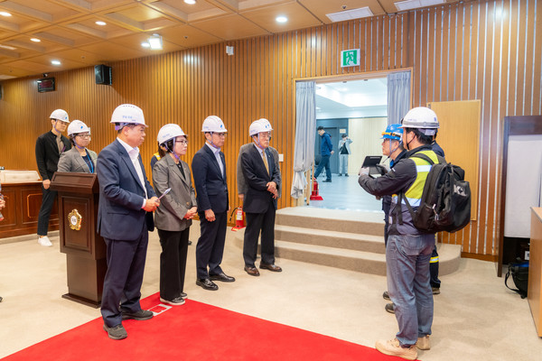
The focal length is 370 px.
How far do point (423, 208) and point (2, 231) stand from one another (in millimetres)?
6509

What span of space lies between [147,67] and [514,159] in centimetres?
751

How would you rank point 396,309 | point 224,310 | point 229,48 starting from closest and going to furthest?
1. point 396,309
2. point 224,310
3. point 229,48

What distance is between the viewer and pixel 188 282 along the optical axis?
4.16 meters

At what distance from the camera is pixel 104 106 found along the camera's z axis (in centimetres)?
929

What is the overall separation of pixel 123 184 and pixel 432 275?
320cm

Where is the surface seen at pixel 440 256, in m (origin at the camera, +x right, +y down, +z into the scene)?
(2.17, 0.98, 4.69)

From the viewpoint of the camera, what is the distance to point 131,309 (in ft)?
10.4

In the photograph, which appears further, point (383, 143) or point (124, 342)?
point (383, 143)

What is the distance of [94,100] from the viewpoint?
9.45 meters

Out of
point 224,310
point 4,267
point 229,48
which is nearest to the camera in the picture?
point 224,310

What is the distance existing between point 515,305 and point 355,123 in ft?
44.7

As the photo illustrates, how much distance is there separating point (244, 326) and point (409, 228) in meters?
1.58

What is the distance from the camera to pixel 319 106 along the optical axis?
15.0 metres

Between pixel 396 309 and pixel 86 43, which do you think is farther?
pixel 86 43

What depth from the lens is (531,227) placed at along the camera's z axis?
365cm

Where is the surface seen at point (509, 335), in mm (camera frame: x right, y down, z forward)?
(1948, 1263, 2986)

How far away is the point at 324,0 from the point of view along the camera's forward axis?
5.37 metres

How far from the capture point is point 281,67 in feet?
22.5

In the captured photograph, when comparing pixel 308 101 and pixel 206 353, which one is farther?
pixel 308 101

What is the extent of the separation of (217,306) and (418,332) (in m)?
1.78

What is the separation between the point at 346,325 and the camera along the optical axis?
10.3 ft

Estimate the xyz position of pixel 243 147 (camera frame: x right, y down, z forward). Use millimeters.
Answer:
(-334, -400, 4441)
